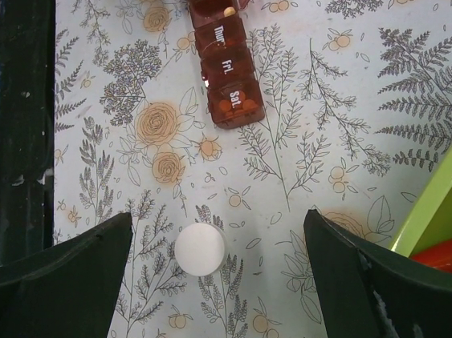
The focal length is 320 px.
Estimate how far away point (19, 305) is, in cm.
6.7
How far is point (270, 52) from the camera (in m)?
0.26
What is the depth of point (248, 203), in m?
0.24
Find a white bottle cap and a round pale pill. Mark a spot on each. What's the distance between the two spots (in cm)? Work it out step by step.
White bottle cap: pixel (200, 247), depth ≈ 22.9 cm
Round pale pill: pixel (230, 10), depth ≈ 25.1 cm
Gap in the image plane ≈ 18.6 cm
Depth gap = 25.1 − 22.9 = 2.2 cm
Distance = √(gap in the image plane² + depth gap²) = √(18.6² + 2.2²) = 18.7 cm
